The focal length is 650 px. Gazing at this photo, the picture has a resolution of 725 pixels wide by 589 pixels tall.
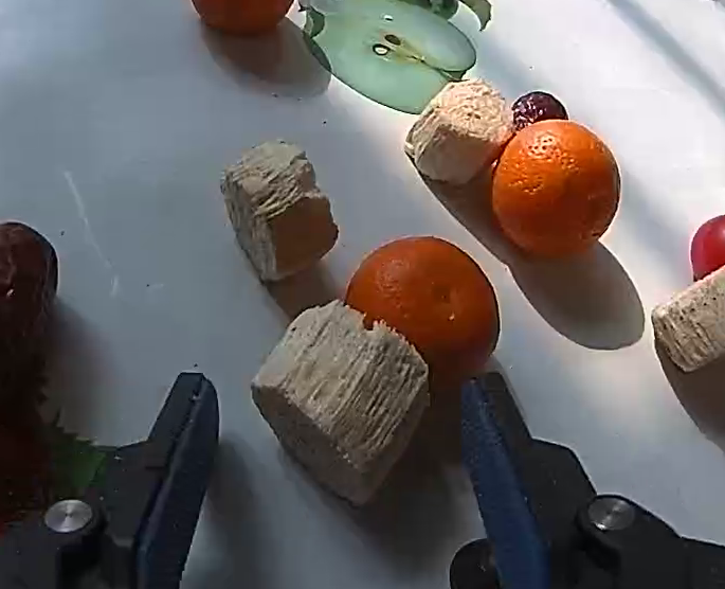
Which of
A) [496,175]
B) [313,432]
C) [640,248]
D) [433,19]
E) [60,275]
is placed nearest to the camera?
[313,432]

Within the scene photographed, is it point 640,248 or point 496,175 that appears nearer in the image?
point 496,175

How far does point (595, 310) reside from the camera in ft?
0.562

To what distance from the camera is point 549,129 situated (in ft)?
0.508

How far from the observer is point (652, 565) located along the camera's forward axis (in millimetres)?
71

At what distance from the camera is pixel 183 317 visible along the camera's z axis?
0.456 feet

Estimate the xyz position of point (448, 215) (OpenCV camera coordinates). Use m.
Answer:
(0.023, -0.021, 0.172)

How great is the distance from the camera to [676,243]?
19.3 centimetres

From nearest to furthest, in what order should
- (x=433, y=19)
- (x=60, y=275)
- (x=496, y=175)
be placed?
(x=60, y=275)
(x=496, y=175)
(x=433, y=19)

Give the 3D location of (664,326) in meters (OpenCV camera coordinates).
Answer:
(0.081, 0.010, 0.162)

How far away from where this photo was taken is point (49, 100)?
0.153 meters

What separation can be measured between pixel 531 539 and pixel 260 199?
0.272ft

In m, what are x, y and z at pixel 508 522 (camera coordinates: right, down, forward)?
(0.021, 0.034, 0.091)

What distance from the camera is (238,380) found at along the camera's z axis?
136 mm

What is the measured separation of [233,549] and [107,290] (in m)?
0.062

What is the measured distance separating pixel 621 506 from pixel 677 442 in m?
0.092

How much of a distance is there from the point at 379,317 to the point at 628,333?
8.2 centimetres

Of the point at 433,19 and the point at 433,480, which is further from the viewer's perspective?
the point at 433,19

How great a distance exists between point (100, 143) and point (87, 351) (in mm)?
56

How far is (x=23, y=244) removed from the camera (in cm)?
11.4

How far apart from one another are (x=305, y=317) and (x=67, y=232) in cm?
6.2

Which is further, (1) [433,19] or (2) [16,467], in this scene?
(1) [433,19]

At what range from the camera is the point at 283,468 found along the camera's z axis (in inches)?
5.12
